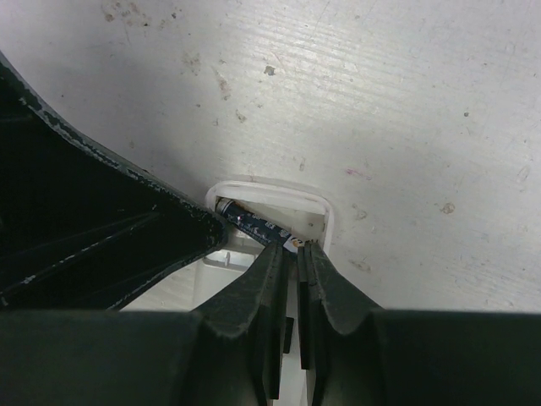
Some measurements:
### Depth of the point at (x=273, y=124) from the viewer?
About 0.155 metres

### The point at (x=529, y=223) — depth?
About 0.146 metres

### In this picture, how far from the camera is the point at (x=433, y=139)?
About 0.146 metres

